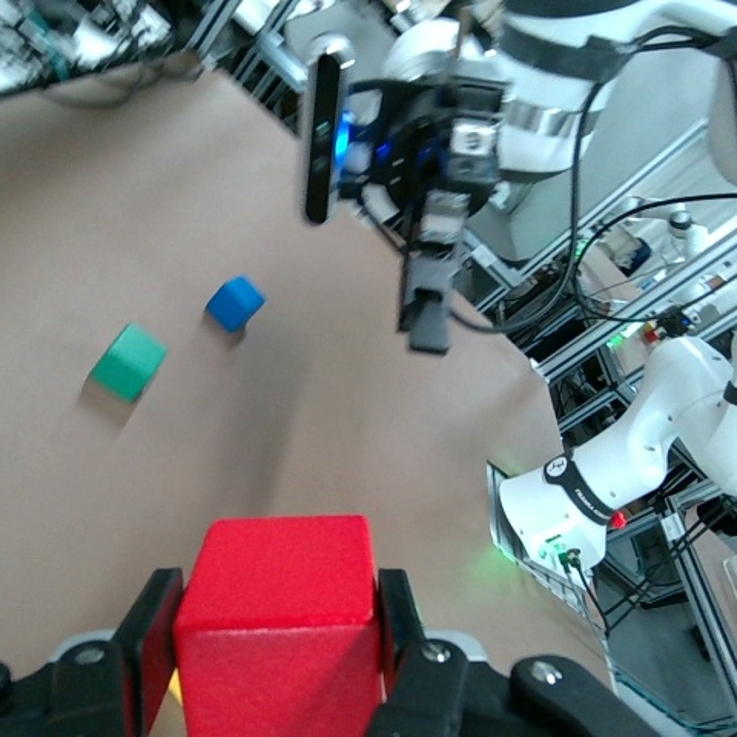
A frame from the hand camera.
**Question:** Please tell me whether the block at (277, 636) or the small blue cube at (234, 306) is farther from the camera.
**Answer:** The small blue cube.

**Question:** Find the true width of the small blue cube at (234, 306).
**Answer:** 0.065 m.

